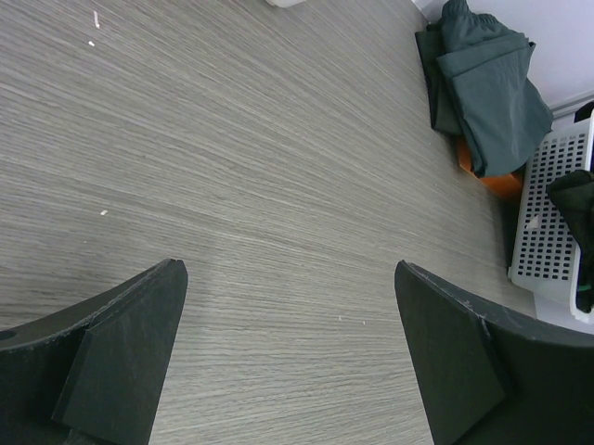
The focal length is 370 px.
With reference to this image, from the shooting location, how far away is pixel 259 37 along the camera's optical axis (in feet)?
1.032

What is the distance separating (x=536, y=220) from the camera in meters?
0.623

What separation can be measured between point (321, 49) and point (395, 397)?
35.7cm

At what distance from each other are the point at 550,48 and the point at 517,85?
0.193 metres

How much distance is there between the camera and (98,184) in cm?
19.8

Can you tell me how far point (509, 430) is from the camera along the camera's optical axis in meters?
0.076

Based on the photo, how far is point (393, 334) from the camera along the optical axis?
1.198 feet

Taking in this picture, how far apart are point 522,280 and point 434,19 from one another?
1.568 ft

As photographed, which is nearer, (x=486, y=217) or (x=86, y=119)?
(x=86, y=119)

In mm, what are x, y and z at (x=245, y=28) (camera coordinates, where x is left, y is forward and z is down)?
(44, 305, -166)

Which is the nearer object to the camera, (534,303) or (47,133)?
(47,133)

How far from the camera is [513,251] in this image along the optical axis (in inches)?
25.50

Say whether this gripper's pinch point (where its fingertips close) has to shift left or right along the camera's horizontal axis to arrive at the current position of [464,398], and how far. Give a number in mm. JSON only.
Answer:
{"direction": "right", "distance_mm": 46}

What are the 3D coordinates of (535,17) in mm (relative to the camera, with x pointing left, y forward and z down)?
(-411, 624, -360)

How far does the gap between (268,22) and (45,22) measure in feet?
0.614

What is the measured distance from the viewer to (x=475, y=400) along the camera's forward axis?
86mm

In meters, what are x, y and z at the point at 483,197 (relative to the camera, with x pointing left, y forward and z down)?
(-0.330, 0.646, -0.048)

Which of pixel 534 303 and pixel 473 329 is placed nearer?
pixel 473 329

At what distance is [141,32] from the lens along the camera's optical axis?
0.235m

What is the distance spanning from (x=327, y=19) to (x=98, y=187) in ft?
1.059

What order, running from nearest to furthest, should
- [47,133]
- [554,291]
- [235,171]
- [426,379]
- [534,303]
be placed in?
1. [426,379]
2. [47,133]
3. [235,171]
4. [554,291]
5. [534,303]

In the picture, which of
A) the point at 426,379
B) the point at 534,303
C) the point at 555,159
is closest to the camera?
the point at 426,379

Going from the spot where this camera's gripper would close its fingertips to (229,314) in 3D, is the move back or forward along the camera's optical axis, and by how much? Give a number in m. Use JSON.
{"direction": "forward", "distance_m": 0.089}

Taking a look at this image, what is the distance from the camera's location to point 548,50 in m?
0.694

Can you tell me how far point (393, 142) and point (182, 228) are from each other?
311 millimetres

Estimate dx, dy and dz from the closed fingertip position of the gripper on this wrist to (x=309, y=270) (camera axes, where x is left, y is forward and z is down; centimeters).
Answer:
(-1.3, 15.0, 1.9)

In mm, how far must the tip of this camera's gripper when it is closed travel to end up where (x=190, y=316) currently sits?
100
